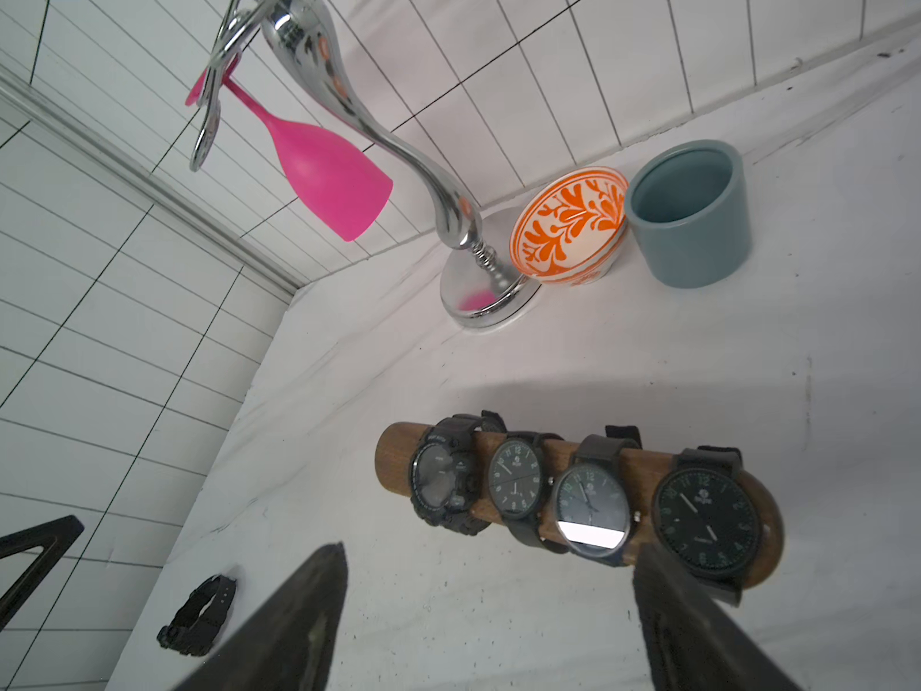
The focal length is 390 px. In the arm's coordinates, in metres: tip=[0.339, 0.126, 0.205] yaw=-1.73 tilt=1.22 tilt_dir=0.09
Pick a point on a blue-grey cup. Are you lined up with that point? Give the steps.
Blue-grey cup: pixel (686, 193)
Spot straight below the gripper: (675, 633)
Error right in the picture ≈ 0.093 m
Error up in the picture ≈ 0.252 m
Picture right, in the arm's axes = (cos(yaw), sin(yaw)) = (cos(-1.73), sin(-1.73)) = (-0.159, -0.987)
Picture up, in the arm's axes = (-sin(yaw), cos(yaw)) = (0.987, -0.159)
Move = error right · picture right + error up · picture up = 0.093 · (-0.159, -0.987) + 0.252 · (0.987, -0.159) = (0.234, -0.132) m
New position = tip + move = (0.339, 0.126) + (0.234, -0.132) = (0.573, -0.006) m
Distance to move = √(0.234² + (-0.132)²) = 0.269 m
Lined up (within 0.02 m)? 0.269 ≥ 0.02, so no
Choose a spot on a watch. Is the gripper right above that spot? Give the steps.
Watch: pixel (517, 473)
Spot straight below the gripper: (675, 633)
Error right in the picture ≈ -0.046 m
Error up in the picture ≈ 0.066 m
Picture right, in the arm's axes = (cos(yaw), sin(yaw)) = (cos(-1.73), sin(-1.73)) = (-0.159, -0.987)
Picture up, in the arm's axes = (-sin(yaw), cos(yaw)) = (0.987, -0.159)
Move = error right · picture right + error up · picture up = -0.046 · (-0.159, -0.987) + 0.066 · (0.987, -0.159) = (0.072, 0.035) m
New position = tip + move = (0.339, 0.126) + (0.072, 0.035) = (0.411, 0.161) m
Distance to move = √(0.072² + 0.035²) = 0.080 m
Lined up (within 0.02 m)? 0.080 ≥ 0.02, so no
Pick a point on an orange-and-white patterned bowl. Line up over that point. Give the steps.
Orange-and-white patterned bowl: pixel (571, 226)
Spot straight below the gripper: (675, 633)
Error right in the picture ≈ -0.003 m
Error up in the picture ≈ 0.311 m
Picture right, in the arm's axes = (cos(yaw), sin(yaw)) = (cos(-1.73), sin(-1.73)) = (-0.159, -0.987)
Picture up, in the arm's axes = (-sin(yaw), cos(yaw)) = (0.987, -0.159)
Move = error right · picture right + error up · picture up = -0.003 · (-0.159, -0.987) + 0.311 · (0.987, -0.159) = (0.307, -0.046) m
New position = tip + move = (0.339, 0.126) + (0.307, -0.046) = (0.646, 0.080) m
Distance to move = √(0.307² + (-0.046)²) = 0.310 m
Lined up before moving (within 0.02 m)? 0.310 ≥ 0.02, so no
